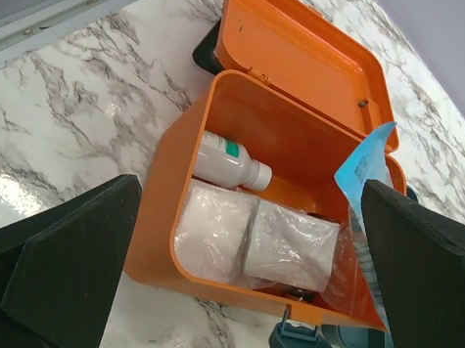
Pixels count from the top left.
Q: Check the distance from my fingertips to the white bottle at (224, 163). Report lengths in centimetres.
A: Roughly 21.0 centimetres.
